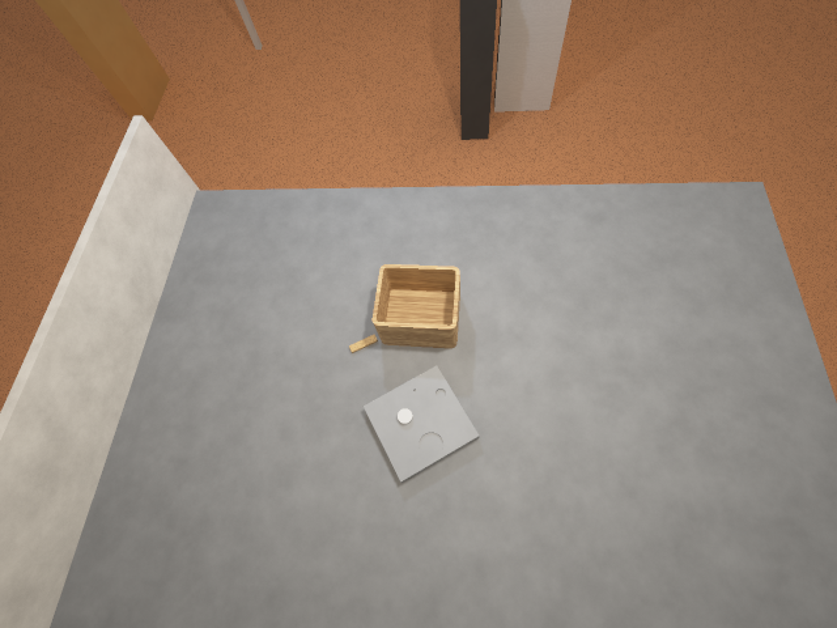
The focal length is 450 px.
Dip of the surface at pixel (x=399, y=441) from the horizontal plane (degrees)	0
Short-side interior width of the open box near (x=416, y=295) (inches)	4.6
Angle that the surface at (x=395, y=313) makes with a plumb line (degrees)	89
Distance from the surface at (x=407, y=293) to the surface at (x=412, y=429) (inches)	11.3
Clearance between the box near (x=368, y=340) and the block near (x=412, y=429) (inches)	4.4
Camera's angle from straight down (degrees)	26
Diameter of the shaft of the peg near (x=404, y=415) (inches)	1.1
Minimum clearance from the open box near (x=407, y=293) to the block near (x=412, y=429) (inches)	1.7
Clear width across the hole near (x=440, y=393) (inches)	0.8
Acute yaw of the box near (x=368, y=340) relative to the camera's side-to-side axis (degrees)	25
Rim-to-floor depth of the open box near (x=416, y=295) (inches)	3.5
